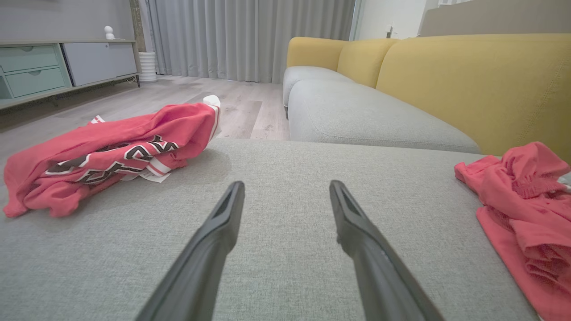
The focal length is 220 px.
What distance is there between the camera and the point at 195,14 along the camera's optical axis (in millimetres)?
3090

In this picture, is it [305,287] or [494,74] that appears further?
[494,74]

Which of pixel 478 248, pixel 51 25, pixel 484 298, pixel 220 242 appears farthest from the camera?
pixel 51 25

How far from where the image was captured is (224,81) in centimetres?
332.7

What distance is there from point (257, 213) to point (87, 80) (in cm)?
239.8

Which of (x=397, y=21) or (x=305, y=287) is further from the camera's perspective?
(x=397, y=21)

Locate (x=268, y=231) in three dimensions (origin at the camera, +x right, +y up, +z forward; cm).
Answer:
(-1.8, -6.2, 22.1)

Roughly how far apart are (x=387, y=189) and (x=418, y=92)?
40.90 inches

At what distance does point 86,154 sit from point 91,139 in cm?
2.4

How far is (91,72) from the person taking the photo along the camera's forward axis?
5.936 ft

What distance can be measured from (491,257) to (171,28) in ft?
13.60

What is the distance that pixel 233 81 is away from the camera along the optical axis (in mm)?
3402

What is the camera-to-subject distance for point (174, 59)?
3362 millimetres

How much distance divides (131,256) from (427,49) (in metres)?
1.38

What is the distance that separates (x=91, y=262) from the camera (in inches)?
7.13

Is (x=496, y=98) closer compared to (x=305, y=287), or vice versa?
(x=305, y=287)

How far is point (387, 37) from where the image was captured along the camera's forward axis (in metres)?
2.09

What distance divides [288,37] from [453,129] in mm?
3182

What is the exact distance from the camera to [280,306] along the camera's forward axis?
0.536 ft

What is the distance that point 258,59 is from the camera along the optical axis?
338.8 cm

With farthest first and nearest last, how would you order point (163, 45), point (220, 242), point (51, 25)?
point (163, 45) > point (51, 25) > point (220, 242)

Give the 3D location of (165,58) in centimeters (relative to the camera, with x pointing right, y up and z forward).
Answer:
(-188.0, 175.6, 334.7)

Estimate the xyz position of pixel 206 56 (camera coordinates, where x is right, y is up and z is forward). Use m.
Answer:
(-1.239, 1.782, 3.357)
